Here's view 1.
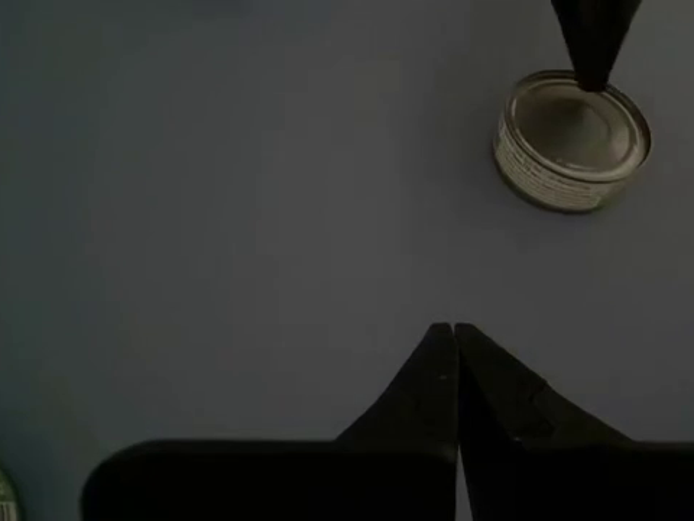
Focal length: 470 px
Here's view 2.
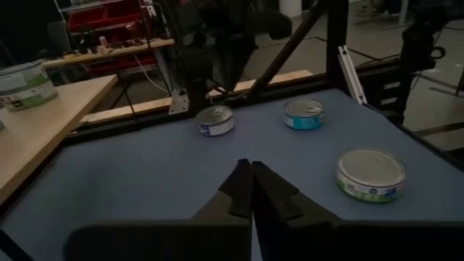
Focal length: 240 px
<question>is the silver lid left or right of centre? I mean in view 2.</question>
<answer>right</answer>
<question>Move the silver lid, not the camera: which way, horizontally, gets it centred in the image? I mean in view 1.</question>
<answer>left</answer>
